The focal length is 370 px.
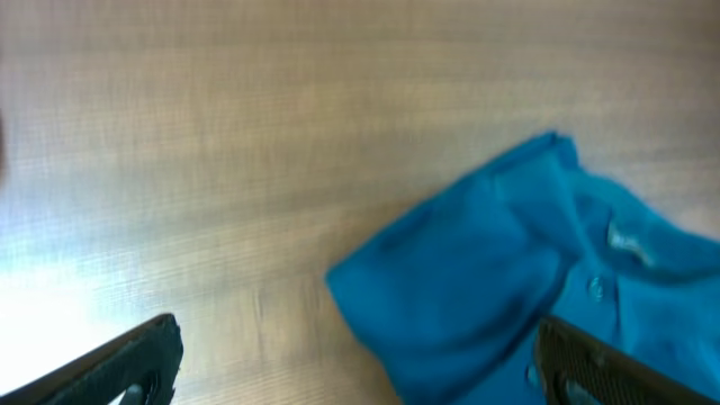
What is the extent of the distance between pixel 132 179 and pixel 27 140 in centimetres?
6.6

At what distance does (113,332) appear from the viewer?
0.684ft

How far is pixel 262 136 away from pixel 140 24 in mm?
123

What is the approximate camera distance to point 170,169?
0.242m

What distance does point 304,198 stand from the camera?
0.847 feet

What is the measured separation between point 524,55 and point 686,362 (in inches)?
11.59

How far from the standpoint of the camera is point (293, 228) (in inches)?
9.86

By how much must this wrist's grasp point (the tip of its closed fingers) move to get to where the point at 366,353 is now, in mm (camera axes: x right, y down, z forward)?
(4, 65, 144)

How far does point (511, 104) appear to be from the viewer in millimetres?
330

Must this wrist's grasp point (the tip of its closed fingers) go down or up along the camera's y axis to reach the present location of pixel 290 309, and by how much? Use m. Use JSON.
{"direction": "down", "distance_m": 0.035}

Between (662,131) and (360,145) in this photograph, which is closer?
(360,145)

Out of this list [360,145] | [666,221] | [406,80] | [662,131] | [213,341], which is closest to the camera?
[213,341]

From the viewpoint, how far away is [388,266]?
0.821 ft

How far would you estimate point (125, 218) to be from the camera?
0.227 meters

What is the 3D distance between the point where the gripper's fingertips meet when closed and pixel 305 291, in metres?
0.152

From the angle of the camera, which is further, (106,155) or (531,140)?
(531,140)

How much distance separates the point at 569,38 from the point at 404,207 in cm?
27.2

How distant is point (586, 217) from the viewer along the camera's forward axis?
0.304m

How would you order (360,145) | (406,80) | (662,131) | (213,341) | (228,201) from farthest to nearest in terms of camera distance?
(662,131) > (406,80) > (360,145) > (228,201) > (213,341)

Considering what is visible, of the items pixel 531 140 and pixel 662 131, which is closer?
pixel 531 140

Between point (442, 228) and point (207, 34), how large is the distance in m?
0.229

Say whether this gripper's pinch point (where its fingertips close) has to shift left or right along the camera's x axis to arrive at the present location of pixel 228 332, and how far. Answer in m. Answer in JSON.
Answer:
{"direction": "left", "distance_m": 0.080}

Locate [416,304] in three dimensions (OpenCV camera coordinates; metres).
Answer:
(0.038, 0.068, 0.246)

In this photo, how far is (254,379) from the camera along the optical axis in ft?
0.719

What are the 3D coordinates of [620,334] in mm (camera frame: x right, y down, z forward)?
(205, 104, 285)

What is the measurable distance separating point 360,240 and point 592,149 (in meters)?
0.244

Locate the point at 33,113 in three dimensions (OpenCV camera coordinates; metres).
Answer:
(-0.209, -0.058, 0.231)
